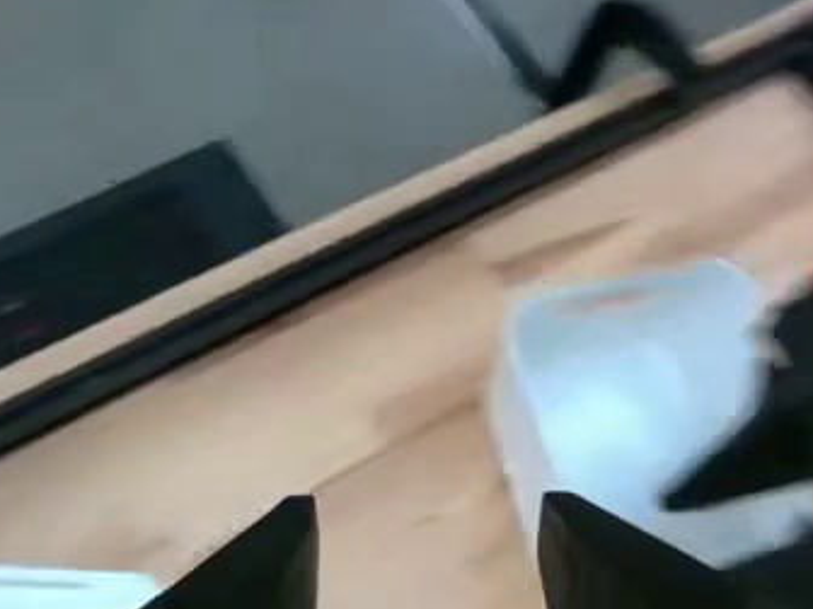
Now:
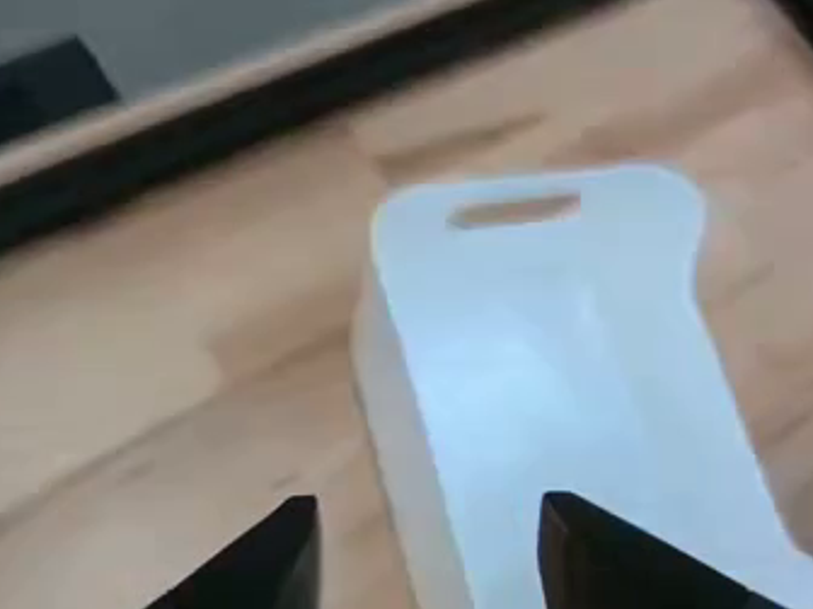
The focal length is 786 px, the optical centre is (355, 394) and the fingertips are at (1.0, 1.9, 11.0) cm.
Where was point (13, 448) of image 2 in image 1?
[230, 491]
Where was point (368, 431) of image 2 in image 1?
[494, 477]
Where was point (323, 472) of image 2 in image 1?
[459, 509]
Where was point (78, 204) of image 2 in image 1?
[272, 311]
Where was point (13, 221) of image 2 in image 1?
[227, 326]
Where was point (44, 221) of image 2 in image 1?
[247, 322]
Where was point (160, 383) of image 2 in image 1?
[335, 443]
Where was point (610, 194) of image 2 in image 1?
[681, 285]
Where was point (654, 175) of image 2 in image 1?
[718, 266]
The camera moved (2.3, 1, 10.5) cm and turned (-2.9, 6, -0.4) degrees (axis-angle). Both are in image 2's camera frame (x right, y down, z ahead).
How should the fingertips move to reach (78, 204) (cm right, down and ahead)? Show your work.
In image 1: (272, 311)
Lens distortion: small
Corrected for the turn = (272, 311) rotated by (2.9, -6, 0.4) degrees = (187, 268)
Shift in x = 187 - 78 = 109 px
Pixels from centre = 187 - 355 = -168 px
Depth = (focal length * move right - pixels from centre * move ahead) / shift = (786 * 2.3 - (-168) * 10.5) / 109 = (1807.8 - (-1764)) / 109 = 3571.8 / 109 = 32.8 cm
Right of the camera = (x - centre x) * depth / focal length = (78 - 355) * 32.8 / 786 = -11.6 cm
Down from the camera = (y - centre y) * depth / focal length = (204 - 394) * 32.8 / 786 = -7.9 cm
From the fingertips = (right, down, depth) - fingertips = (-11.6, -7.9, 32.8) - (1.0, 1.9, 11.0) = (-12.6, -9.8, 21.8) cm
Between the fingers? no
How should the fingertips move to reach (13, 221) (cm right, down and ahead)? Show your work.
In image 1: (227, 326)
Lens distortion: small
Corrected for the turn = (227, 326) rotated by (2.9, -6, 0.4) degrees = (140, 282)
Shift in x = 140 - 13 = 127 px
Pixels from centre = 140 - 355 = -215 px
Depth = (focal length * move right - pixels from centre * move ahead) / shift = (786 * 2.3 - (-215) * 10.5) / 127 = (1807.8 - (-2257.5)) / 127 = 4065.3 / 127 = 32.0 cm
Right of the camera ~ -14.1 cm
Down from the camera ~ -7.1 cm
From the fingertips = (right, down, depth) - fingertips = (-14.1, -7.1, 32.0) - (1.0, 1.9, 11.0) = (-15.1, -9.0, 21.0) cm
Between the fingers? no
